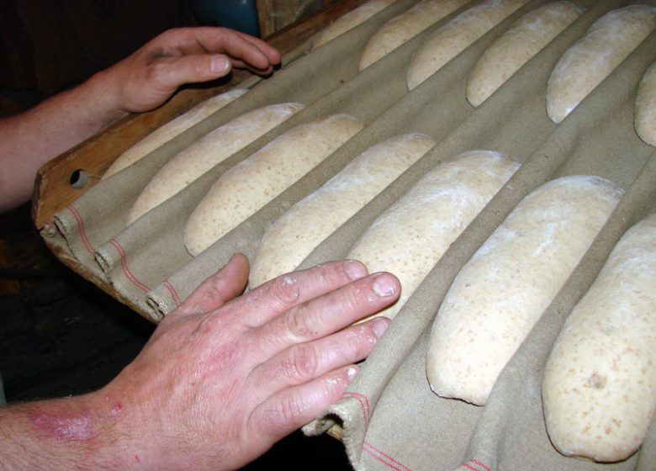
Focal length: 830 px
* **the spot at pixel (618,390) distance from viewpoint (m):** 0.519
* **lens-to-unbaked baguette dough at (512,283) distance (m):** 0.590
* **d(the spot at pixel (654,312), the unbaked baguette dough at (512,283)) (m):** 0.097
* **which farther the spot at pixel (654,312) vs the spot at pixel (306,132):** spot at pixel (306,132)
